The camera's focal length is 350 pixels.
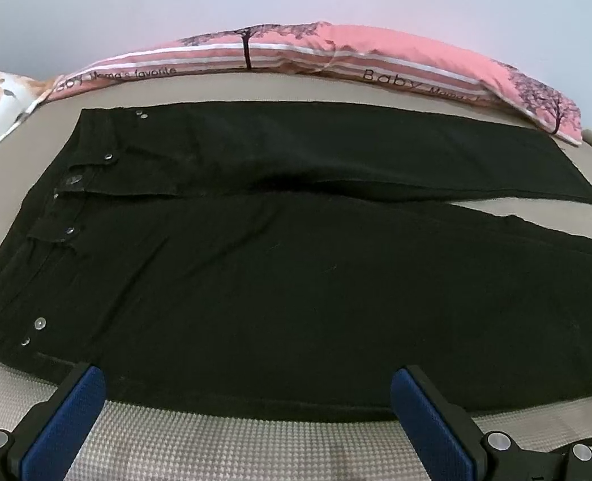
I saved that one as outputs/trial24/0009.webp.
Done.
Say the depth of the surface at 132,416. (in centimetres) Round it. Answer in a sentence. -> Seen from the camera, the surface at 132,416 lies at a depth of 17 cm.
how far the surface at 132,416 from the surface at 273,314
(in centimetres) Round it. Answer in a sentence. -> The surface at 273,314 lies at a distance from the surface at 132,416 of about 11 cm.
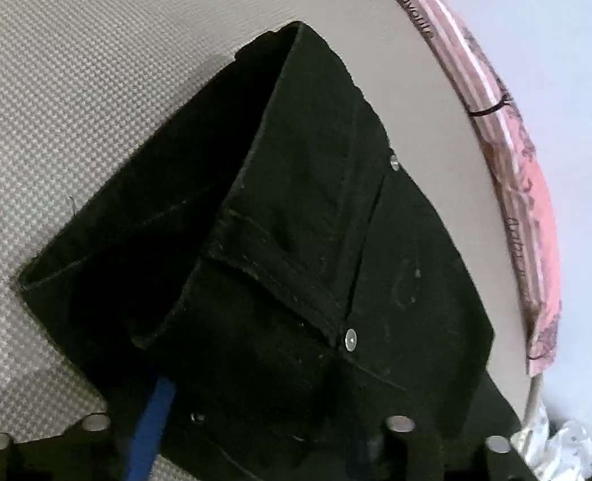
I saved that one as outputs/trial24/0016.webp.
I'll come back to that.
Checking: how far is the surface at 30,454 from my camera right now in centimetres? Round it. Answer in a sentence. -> The image puts the surface at 30,454 at a depth of 5 cm.
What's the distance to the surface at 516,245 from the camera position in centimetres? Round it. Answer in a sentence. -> The distance between the lens and the surface at 516,245 is 52 cm.
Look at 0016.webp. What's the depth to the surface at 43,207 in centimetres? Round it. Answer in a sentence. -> Relative to the camera, the surface at 43,207 sits at a depth of 11 cm.
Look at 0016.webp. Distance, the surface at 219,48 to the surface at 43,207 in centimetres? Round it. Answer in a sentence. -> The real-world distance between the surface at 219,48 and the surface at 43,207 is approximately 13 cm.
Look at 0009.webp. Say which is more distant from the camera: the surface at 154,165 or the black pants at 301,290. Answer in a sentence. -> Looking at the surface at 154,165 and the black pants at 301,290, the one further back is the surface at 154,165.
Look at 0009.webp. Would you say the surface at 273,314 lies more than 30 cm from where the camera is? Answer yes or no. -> No
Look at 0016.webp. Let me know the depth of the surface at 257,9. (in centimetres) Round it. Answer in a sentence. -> From the lens, the surface at 257,9 is about 20 cm away.
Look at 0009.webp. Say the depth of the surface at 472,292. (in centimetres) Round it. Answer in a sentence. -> Relative to the camera, the surface at 472,292 sits at a depth of 25 cm.
